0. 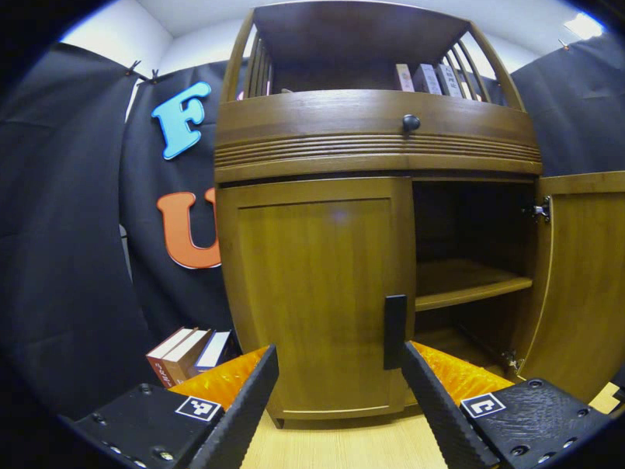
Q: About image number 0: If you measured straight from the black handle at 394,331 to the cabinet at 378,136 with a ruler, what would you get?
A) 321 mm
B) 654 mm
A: A)
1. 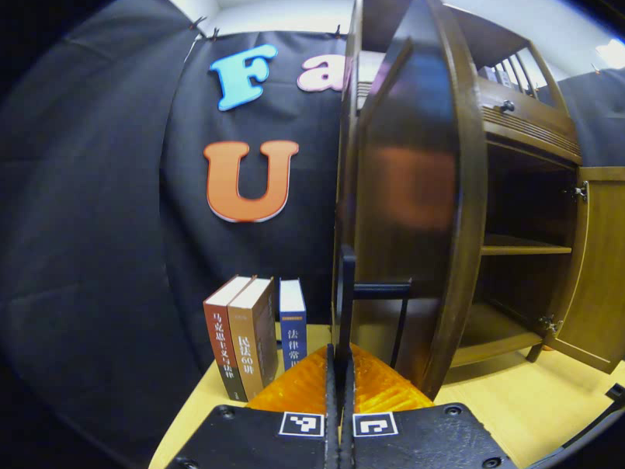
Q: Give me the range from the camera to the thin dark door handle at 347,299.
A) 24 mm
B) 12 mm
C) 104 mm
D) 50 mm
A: C)
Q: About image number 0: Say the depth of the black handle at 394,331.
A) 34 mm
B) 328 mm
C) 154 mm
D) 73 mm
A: B)
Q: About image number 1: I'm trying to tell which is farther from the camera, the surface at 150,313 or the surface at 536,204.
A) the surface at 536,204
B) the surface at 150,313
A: B)
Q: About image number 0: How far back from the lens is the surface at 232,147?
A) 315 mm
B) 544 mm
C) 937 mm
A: A)
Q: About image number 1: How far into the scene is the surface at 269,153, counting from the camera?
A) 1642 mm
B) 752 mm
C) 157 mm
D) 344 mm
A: B)
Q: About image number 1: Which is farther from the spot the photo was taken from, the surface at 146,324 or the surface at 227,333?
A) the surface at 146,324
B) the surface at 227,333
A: A)
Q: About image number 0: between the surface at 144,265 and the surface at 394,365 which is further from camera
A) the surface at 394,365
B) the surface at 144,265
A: B)
